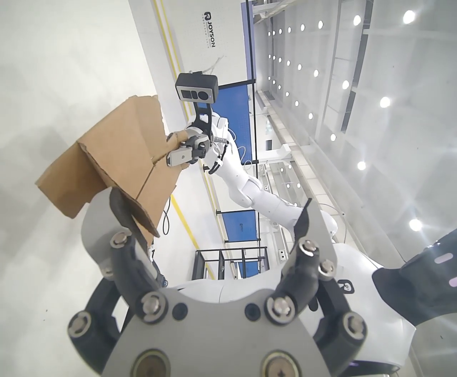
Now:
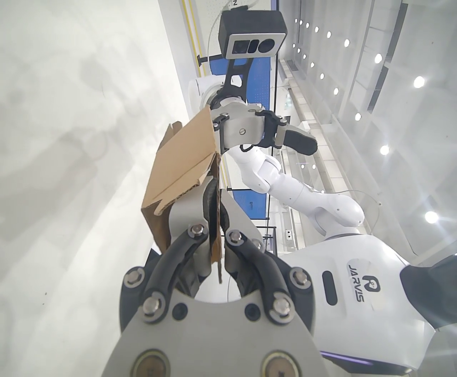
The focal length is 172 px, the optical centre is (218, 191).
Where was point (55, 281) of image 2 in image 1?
[53, 298]
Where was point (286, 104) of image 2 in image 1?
[267, 130]
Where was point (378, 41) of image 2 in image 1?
[344, 69]
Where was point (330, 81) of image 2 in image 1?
[304, 107]
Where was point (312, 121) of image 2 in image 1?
[292, 144]
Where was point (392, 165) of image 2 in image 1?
[370, 179]
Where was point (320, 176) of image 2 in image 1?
[305, 194]
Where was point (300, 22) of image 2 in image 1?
[273, 57]
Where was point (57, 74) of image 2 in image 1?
[61, 119]
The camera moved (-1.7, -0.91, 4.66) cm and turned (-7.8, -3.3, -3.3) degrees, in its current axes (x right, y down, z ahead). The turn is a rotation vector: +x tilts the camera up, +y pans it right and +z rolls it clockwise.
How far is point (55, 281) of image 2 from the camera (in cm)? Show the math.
Match in image 1: (53, 298)
Lens distortion: too large to triangulate
Depth ≈ 19.3 cm
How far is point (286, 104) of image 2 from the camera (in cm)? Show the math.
Match in image 1: (267, 130)
Lens distortion: small
Without the rotation = (267, 130) rotated by (7.8, 3.3, 3.3) degrees = (286, 104)
Shift in x = 286 − 286 = 0 px, too small to triangulate
Depth ≈ 608.2 cm
